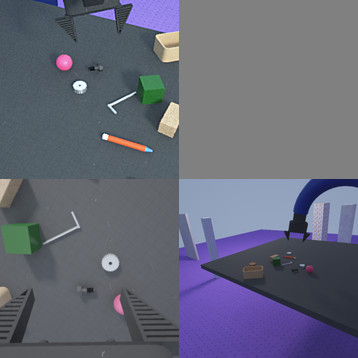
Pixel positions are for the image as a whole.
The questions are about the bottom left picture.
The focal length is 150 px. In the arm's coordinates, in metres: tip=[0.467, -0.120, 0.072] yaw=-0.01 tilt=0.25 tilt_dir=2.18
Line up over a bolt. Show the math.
Bolt: at (84, 290)
Going straight down, the gripper lands at: (89, 249)
Gap right in the image ≈ -0.008 m
Gap up in the image ≈ -0.081 m
Image right, in the arm's axes = (cos(yaw), sin(yaw)) = (cos(-0.01), sin(-0.01)) = (1.000, -0.010)
Image up, in the arm's axes = (-sin(yaw), cos(yaw)) = (0.010, 1.000)
Move = gap right × image right + gap up × image up = -0.008 × (1.000, -0.010) + (-0.081) × (0.010, 1.000) = (-0.009, -0.081) m
Target = tip + move = (0.467, -0.120) + (-0.009, -0.081) = (0.458, -0.201) m
Length of the move = √((-0.009)² + (-0.081)²) = 0.081 m
Lined up already (within 0.02 m)? 0.081 ≥ 0.02, so no
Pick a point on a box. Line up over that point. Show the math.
Box: at (1, 190)
Going straight down, the gripper lands at: (89, 249)
Gap right in the image ≈ -0.134 m
Gap up in the image ≈ 0.093 m
Image right, in the arm's axes = (cos(yaw), sin(yaw)) = (cos(-0.01), sin(-0.01)) = (1.000, -0.010)
Image up, in the arm's axes = (-sin(yaw), cos(yaw)) = (0.010, 1.000)
Move = gap right × image right + gap up × image up = -0.134 × (1.000, -0.010) + 0.093 × (0.010, 1.000) = (-0.133, 0.094) m
Target = tip + move = (0.467, -0.120) + (-0.133, 0.094) = (0.334, -0.026) m
Length of the move = √((-0.133)² + 0.094²) = 0.163 m
Lined up already (within 0.02 m)? 0.163 ≥ 0.02, so no
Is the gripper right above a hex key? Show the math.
Hex key: at (66, 232)
Going straight down, the gripper lands at: (89, 249)
Gap right in the image ≈ -0.042 m
Gap up in the image ≈ 0.031 m
Image right, in the arm's axes = (cos(yaw), sin(yaw)) = (cos(-0.01), sin(-0.01)) = (1.000, -0.010)
Image up, in the arm's axes = (-sin(yaw), cos(yaw)) = (0.010, 1.000)
Move = gap right × image right + gap up × image up = -0.042 × (1.000, -0.010) + 0.031 × (0.010, 1.000) = (-0.042, 0.031) m
Target = tip + move = (0.467, -0.120) + (-0.042, 0.031) = (0.425, -0.089) m
Length of the move = √((-0.042)² + 0.031²) = 0.052 m
Lined up (within 0.02 m)? 0.052 ≥ 0.02, so no
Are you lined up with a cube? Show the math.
Cube: at (21, 238)
Going straight down, the gripper lands at: (89, 249)
Gap right in the image ≈ -0.106 m
Gap up in the image ≈ 0.025 m
Image right, in the arm's axes = (cos(yaw), sin(yaw)) = (cos(-0.01), sin(-0.01)) = (1.000, -0.010)
Image up, in the arm's axes = (-sin(yaw), cos(yaw)) = (0.010, 1.000)
Move = gap right × image right + gap up × image up = -0.106 × (1.000, -0.010) + 0.025 × (0.010, 1.000) = (-0.106, 0.026) m
Target = tip + move = (0.467, -0.120) + (-0.106, 0.026) = (0.361, -0.094) m
Length of the move = √((-0.106)² + 0.026²) = 0.109 m
Lined up (within 0.02 m)? 0.109 ≥ 0.02, so no
